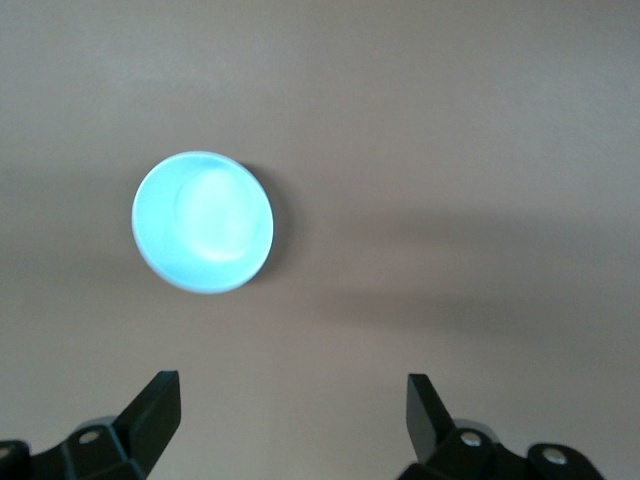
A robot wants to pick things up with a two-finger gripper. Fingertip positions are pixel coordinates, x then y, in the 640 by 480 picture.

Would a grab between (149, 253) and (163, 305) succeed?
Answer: No

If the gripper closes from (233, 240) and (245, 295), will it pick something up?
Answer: Yes

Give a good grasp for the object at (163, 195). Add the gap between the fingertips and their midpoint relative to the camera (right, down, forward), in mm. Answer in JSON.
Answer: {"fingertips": [[169, 149], [196, 194]], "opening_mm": 44, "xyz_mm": [-123, -61, 340]}

